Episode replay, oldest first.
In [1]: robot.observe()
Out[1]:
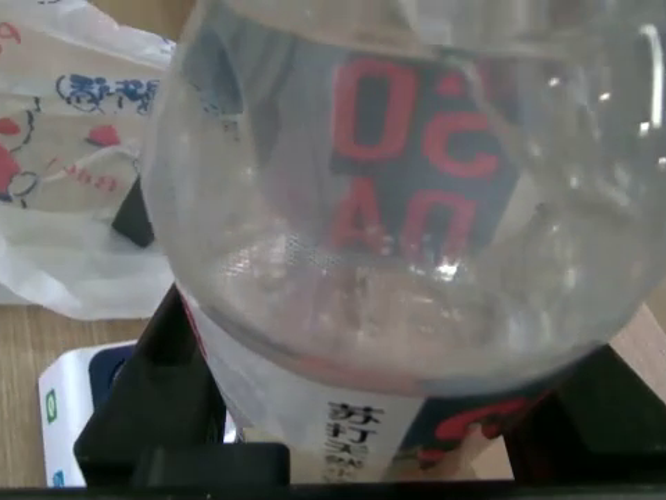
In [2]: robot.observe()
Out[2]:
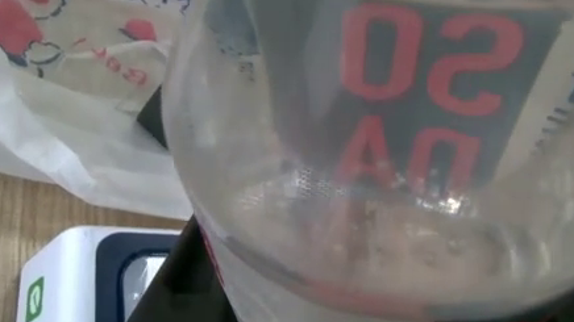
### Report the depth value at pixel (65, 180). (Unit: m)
0.221m.

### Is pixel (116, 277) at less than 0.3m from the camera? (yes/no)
Yes.

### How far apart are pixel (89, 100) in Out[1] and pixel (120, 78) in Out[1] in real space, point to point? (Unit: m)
0.031m.

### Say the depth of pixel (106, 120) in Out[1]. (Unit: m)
0.383m.

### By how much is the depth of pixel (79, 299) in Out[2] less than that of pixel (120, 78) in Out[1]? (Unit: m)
0.196m.

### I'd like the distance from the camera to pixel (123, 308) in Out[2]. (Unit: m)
0.180m.

